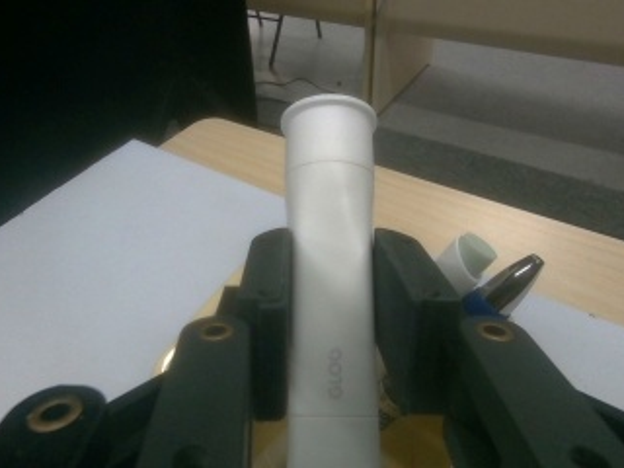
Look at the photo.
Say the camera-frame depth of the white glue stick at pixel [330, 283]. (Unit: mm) around 86 mm
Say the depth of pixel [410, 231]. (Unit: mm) around 336 mm
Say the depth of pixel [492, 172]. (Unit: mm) around 1425 mm
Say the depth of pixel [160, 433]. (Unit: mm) around 49 mm
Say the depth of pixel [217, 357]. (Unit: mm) around 63 mm
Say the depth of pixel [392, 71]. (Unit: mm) around 1684 mm
